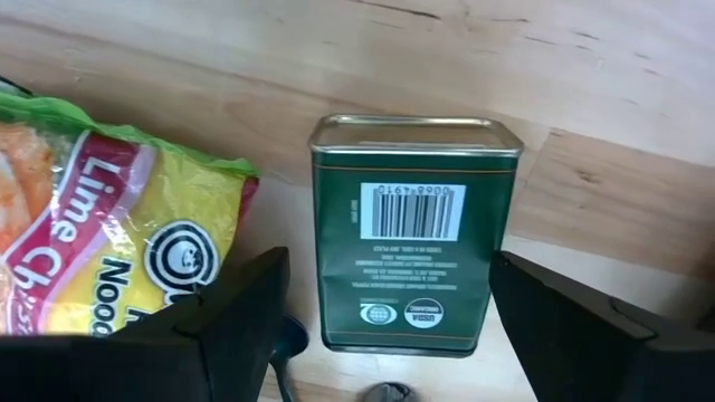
Of the ramen packet at (106, 218) and the spot at pixel (654, 328), the more remote from the camera is the ramen packet at (106, 218).
The vector from the ramen packet at (106, 218) to the green tin at (408, 232) has a length of 95 mm.
How much farther the spot at pixel (307, 212) is than the green tin at (408, 232) from the camera: 36 mm.
The spot at pixel (217, 17) has a depth from the camera of 116 mm.
Looking at the spot at pixel (369, 317) and the spot at pixel (295, 382), the one further back is the spot at pixel (295, 382).
Weighing the spot at pixel (345, 147) against the spot at pixel (297, 317) for camera distance, the nearer is the spot at pixel (345, 147).
